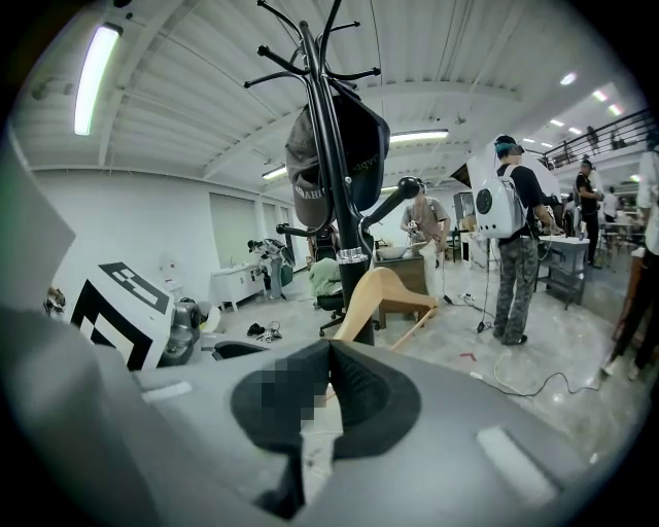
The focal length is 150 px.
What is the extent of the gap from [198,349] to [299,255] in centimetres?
517.2

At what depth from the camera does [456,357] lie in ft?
3.14

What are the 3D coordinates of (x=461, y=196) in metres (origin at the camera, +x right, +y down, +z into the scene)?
(3.966, -2.015, 3.659)

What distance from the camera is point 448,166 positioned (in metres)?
3.59

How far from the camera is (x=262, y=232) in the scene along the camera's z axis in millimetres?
4232

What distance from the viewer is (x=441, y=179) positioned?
159.60 inches

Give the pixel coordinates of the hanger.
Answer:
(378, 300)

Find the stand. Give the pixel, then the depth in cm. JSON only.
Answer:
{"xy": [345, 205], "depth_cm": 24.7}

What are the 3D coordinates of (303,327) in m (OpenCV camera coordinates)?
(-0.362, 0.868, 1.963)

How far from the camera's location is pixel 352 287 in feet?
0.87

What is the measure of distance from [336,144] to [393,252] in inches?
55.38

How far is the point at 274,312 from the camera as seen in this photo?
101.18 inches

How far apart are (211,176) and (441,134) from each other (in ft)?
14.82

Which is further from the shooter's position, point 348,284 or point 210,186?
point 210,186

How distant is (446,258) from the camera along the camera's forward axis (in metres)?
3.73

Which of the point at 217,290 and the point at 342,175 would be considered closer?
the point at 342,175

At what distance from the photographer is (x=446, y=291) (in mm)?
2159

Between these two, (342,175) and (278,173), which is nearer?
(342,175)

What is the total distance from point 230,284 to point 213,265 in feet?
2.07
